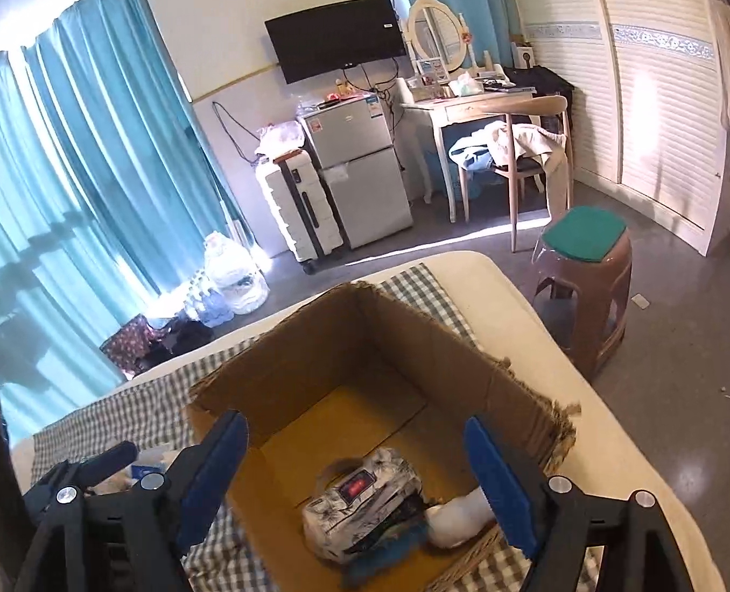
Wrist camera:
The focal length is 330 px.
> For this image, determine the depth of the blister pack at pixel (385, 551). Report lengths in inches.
9.4 inches or so.
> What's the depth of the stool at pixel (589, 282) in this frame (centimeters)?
I'd estimate 71.0 centimeters.
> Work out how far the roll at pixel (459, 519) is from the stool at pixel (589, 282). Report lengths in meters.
It comes to 0.724 meters.
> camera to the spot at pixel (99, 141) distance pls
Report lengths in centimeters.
I'd estimate 141.7 centimeters.
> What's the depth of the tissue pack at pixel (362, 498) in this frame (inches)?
Approximately 9.9 inches.
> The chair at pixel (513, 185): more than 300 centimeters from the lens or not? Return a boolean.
False
